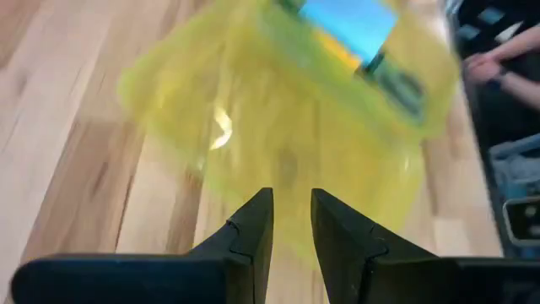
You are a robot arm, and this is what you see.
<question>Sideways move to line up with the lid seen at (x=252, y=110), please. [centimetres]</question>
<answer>2.7 centimetres left</answer>
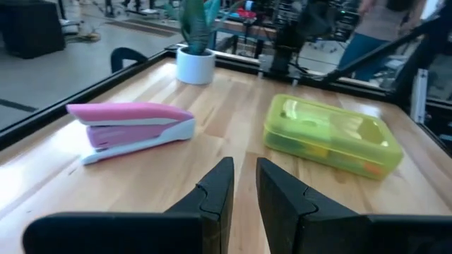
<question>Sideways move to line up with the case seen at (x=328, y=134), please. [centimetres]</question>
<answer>14.8 centimetres right</answer>
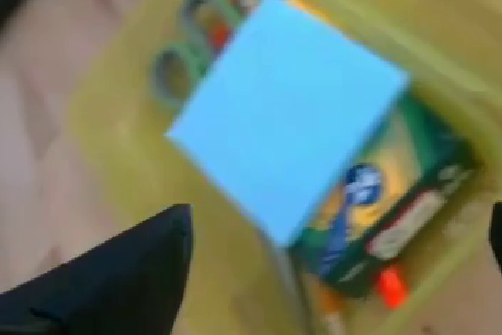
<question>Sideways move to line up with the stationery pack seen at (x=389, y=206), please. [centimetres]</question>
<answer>1.9 centimetres right</answer>
